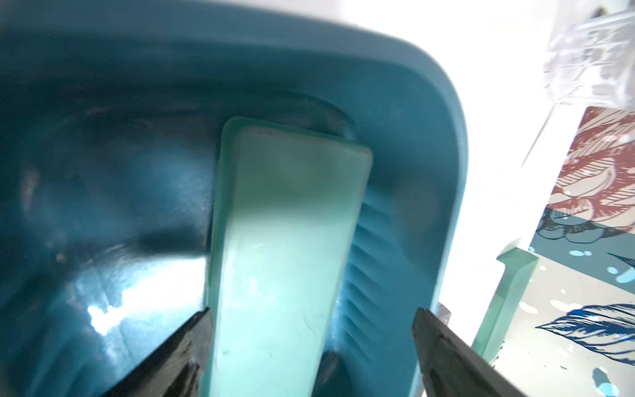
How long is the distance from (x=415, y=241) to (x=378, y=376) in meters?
0.103

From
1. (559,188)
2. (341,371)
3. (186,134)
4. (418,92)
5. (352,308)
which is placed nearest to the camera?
(418,92)

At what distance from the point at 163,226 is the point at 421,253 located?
0.119 m

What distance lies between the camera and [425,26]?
5.34 inches

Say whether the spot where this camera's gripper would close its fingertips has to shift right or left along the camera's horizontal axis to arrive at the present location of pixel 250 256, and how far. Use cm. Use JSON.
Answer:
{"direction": "left", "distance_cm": 2.6}

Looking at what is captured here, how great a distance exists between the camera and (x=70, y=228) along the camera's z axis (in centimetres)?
8.3

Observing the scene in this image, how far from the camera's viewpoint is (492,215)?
26.5cm

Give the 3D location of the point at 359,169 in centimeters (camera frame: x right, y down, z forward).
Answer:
(2.1, -1.1, 10.3)

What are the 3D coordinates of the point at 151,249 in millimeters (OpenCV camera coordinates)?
(-71, 23, 98)

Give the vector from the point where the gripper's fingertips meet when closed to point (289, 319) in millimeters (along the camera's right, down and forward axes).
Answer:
(-13, 10, 19)

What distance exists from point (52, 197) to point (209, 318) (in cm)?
6.9

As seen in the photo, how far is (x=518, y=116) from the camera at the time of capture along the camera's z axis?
0.727ft

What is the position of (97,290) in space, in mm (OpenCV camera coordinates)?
(-91, 38, 93)

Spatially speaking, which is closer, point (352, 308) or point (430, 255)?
point (430, 255)

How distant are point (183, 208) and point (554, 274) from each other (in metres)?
0.618

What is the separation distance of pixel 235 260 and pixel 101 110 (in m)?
0.069

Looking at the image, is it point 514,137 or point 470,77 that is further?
point 514,137

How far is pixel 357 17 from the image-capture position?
0.113 m

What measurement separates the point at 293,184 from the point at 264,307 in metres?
0.057

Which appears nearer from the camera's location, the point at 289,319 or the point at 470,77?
the point at 289,319

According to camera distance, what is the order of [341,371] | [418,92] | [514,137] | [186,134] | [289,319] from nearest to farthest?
[418,92], [186,134], [289,319], [341,371], [514,137]

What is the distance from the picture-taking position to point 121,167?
0.278 ft

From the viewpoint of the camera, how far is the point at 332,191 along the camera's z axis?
0.328 feet

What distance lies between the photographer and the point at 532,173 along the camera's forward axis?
285 mm

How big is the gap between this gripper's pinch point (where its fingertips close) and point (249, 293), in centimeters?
3.0

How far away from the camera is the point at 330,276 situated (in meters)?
0.117

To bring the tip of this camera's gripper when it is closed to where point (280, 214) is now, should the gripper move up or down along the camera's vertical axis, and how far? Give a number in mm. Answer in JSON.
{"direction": "up", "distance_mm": 42}
